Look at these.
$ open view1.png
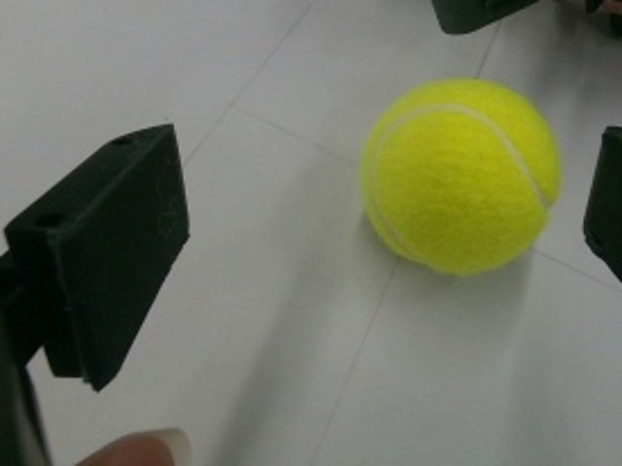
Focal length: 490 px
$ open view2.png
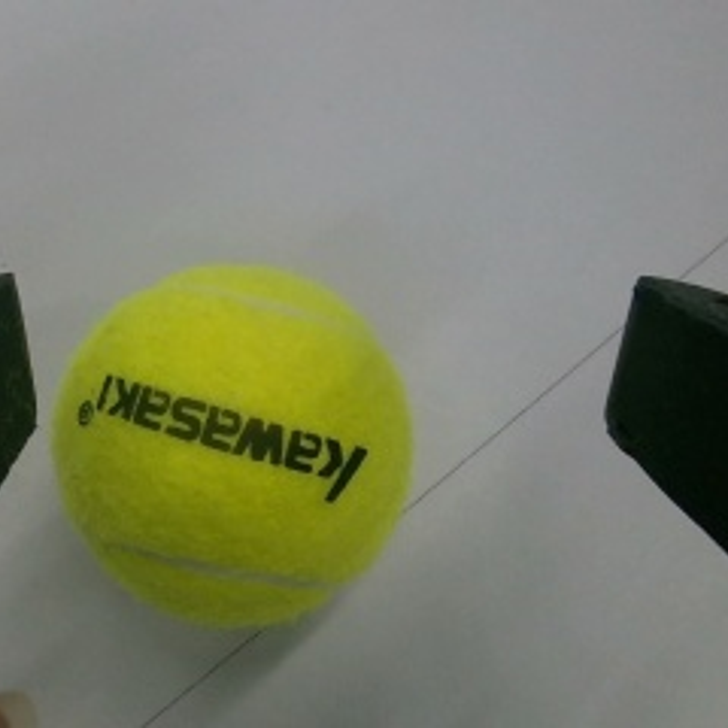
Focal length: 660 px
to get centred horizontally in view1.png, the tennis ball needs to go left.
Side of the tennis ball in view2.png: left.
